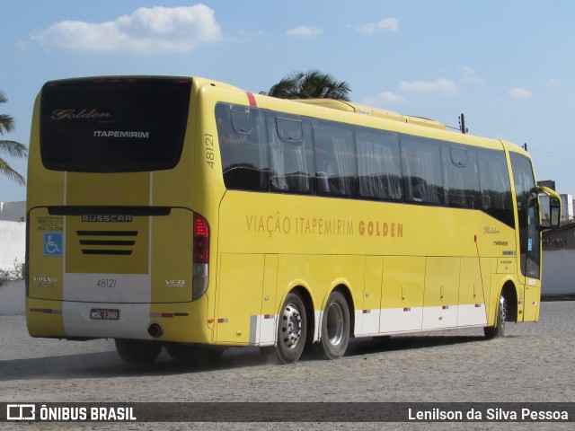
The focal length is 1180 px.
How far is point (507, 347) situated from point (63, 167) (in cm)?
895

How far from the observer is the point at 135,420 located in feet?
32.8

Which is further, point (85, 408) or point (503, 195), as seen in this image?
point (503, 195)

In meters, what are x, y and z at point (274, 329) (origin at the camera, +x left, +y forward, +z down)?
(0.17, 15.77, 1.52)

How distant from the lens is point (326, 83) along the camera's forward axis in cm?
4488

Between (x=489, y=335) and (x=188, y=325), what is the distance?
1008 cm

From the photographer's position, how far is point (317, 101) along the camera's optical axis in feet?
61.4

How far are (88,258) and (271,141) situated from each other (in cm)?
296

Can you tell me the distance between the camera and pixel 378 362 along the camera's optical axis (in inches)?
666

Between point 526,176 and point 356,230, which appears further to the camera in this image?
point 526,176

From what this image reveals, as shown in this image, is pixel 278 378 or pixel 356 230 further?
pixel 356 230

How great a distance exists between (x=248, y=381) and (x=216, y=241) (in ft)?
6.14

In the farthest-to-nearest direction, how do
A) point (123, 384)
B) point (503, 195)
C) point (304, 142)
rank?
point (503, 195) → point (304, 142) → point (123, 384)

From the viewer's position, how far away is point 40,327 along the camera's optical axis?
15.0 m

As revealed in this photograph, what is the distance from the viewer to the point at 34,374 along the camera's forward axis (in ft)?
49.0

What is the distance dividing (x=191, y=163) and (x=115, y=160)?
1.04m

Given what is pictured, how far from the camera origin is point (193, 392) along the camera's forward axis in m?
12.3

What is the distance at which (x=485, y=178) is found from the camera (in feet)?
72.9

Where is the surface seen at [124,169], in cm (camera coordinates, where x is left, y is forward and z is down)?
(202, 1458, -57)

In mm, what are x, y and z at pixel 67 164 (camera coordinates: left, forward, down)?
(2786, 14914, -644)

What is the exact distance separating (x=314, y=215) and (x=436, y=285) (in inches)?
179

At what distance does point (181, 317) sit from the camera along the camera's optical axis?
14.3 m

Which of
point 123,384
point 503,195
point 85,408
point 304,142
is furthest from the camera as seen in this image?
point 503,195
